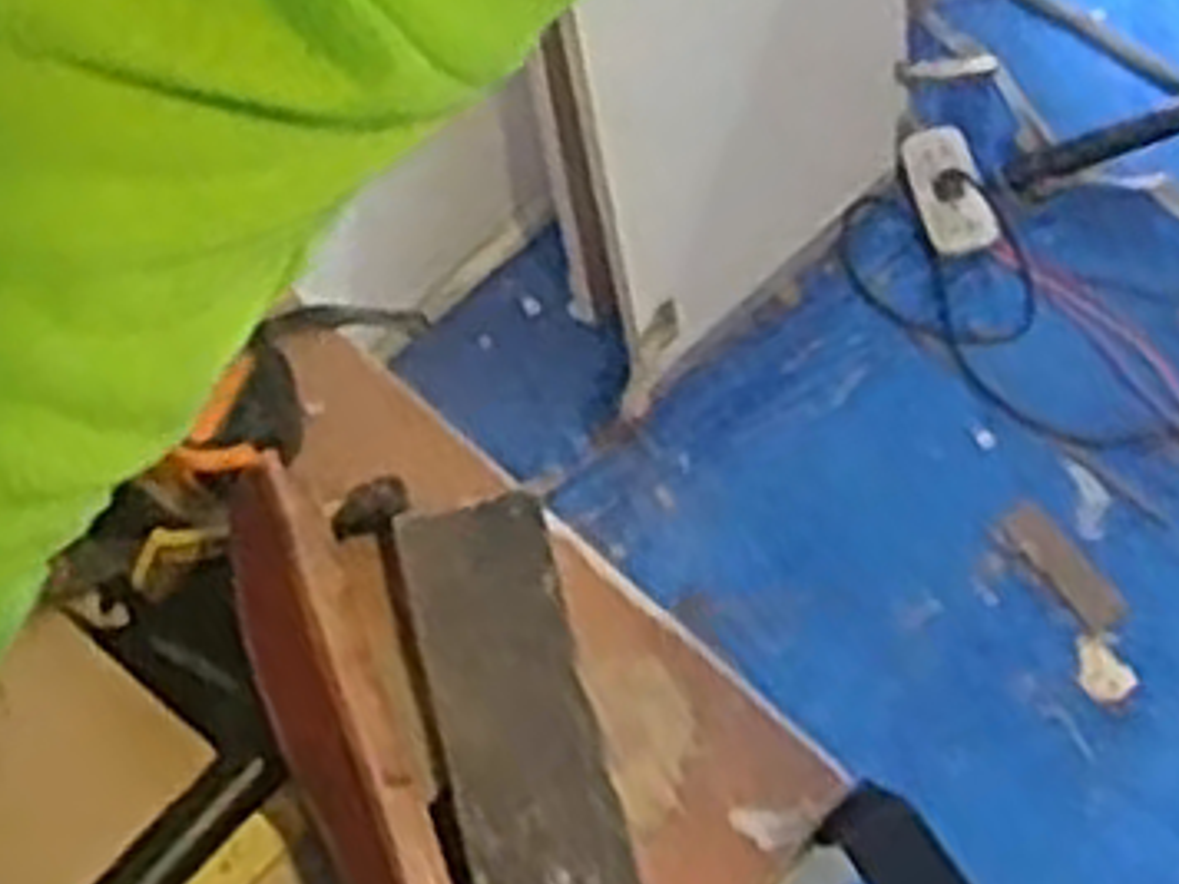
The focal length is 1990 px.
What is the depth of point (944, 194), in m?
1.805
